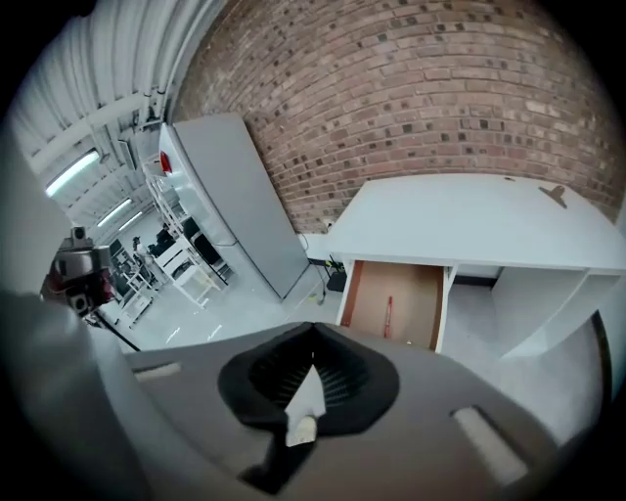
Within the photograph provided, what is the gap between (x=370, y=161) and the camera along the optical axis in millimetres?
731

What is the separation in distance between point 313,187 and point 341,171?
25.7 centimetres

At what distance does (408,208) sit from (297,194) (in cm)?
91.1

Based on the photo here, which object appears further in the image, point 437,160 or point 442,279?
point 437,160

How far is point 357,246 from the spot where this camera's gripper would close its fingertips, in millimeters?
295

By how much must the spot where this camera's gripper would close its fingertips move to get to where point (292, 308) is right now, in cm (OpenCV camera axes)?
(-17.4, 46.2, 112.0)

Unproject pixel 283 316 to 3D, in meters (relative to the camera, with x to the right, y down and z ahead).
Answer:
(-0.263, 0.577, 1.193)

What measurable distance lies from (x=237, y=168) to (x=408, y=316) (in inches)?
48.46

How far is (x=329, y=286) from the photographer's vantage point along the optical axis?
1245 millimetres

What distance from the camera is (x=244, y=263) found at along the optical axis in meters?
1.05

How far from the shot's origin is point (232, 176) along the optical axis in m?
0.86

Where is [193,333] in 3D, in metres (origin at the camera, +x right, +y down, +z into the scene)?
(-1.445, 1.005, 1.338)

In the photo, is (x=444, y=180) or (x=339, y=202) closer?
(x=444, y=180)

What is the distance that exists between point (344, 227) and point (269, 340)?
412 mm

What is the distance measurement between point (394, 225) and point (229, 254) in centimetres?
115.9

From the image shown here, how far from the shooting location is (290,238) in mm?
1352

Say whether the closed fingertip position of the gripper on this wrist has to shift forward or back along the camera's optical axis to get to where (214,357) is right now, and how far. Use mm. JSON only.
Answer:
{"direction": "back", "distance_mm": 56}

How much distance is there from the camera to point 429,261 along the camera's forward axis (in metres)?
0.27

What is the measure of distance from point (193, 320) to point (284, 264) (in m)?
1.57

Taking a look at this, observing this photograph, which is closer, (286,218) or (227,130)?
(227,130)

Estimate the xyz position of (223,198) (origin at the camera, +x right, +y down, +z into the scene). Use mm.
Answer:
(-576, -327, 831)

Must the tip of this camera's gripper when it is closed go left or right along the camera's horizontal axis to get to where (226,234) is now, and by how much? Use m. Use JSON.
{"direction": "left", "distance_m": 0.560}

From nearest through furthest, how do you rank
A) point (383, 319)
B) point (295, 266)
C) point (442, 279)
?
point (442, 279) < point (383, 319) < point (295, 266)

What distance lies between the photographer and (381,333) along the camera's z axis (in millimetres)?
422

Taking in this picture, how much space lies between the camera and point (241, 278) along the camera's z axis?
1386 mm

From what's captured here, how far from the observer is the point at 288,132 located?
0.84 m

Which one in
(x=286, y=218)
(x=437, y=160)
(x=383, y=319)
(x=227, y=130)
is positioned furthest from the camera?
(x=286, y=218)
